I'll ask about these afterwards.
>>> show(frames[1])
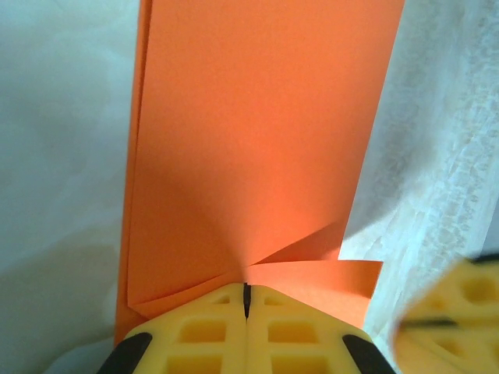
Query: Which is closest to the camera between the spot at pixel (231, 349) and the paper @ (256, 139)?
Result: spot at pixel (231, 349)
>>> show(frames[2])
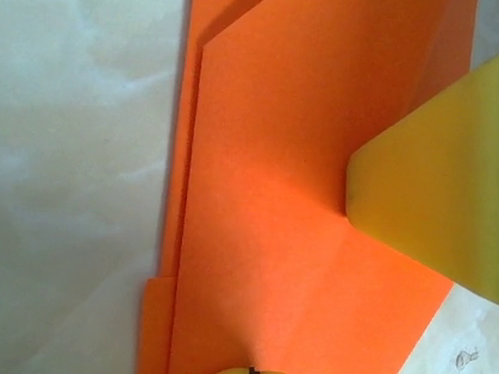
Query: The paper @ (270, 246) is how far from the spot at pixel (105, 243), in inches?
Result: 1.3
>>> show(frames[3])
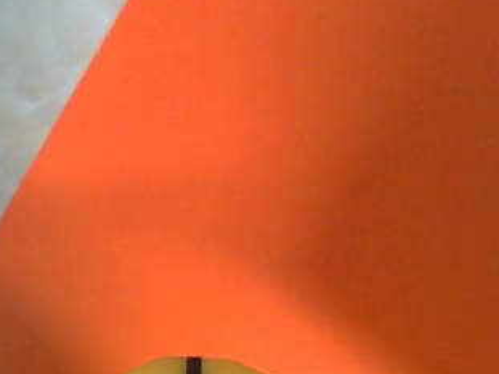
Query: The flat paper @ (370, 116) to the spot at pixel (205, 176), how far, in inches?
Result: 1.4
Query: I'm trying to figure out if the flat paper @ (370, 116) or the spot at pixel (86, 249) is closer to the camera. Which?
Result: flat paper @ (370, 116)
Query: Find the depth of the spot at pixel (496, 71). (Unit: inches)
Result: 3.5
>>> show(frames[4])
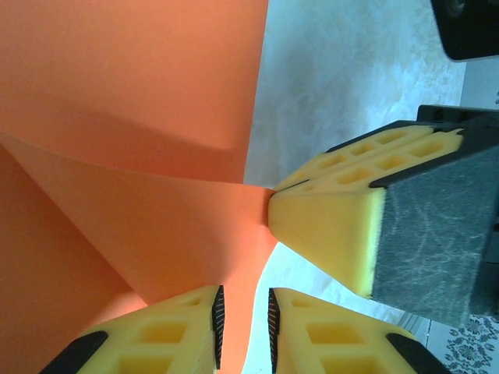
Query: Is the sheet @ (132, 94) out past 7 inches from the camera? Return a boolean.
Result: false
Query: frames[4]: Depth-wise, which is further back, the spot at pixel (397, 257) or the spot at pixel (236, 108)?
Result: spot at pixel (236, 108)
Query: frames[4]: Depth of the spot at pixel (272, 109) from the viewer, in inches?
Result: 5.3
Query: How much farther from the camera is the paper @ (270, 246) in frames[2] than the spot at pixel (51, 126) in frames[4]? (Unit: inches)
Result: 0.8
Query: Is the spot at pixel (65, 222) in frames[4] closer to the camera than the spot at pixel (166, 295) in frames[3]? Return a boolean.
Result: true
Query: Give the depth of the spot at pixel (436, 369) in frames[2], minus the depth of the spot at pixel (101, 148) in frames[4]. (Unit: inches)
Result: 2.2
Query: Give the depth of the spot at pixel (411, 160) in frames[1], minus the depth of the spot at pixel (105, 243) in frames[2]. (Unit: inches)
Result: 3.6
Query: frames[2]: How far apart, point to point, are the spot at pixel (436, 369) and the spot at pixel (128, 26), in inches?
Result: 5.0
